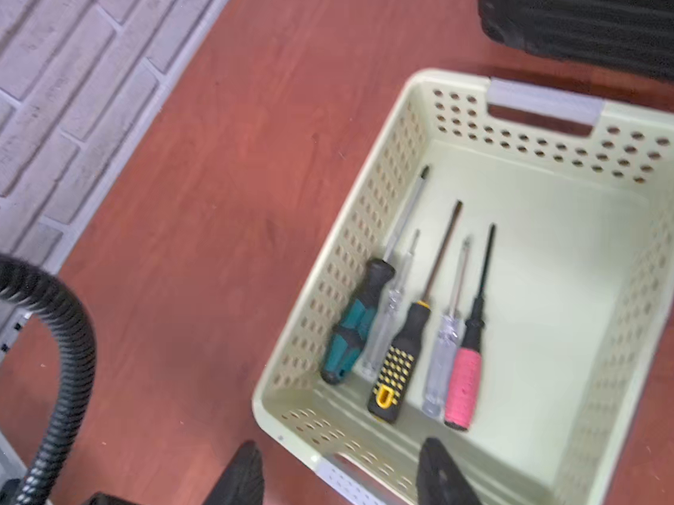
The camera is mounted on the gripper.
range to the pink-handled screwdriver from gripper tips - 9.5 inches
